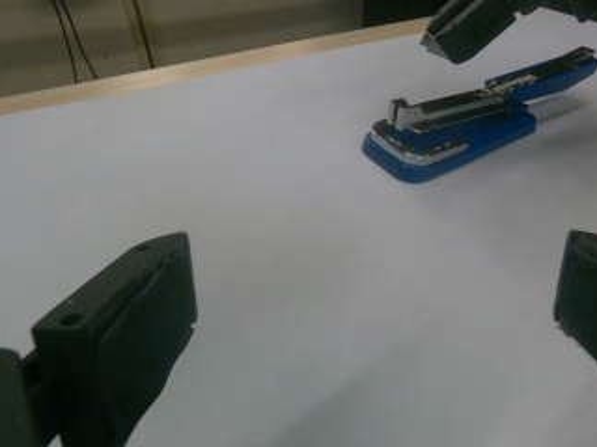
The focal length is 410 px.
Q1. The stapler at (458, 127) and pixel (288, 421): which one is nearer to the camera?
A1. pixel (288, 421)

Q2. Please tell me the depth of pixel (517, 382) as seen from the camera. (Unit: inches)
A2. 6 inches

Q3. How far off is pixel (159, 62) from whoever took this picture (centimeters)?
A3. 140 centimeters

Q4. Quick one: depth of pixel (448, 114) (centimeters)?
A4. 26 centimeters

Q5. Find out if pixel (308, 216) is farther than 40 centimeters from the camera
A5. no

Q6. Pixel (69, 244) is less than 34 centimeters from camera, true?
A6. yes

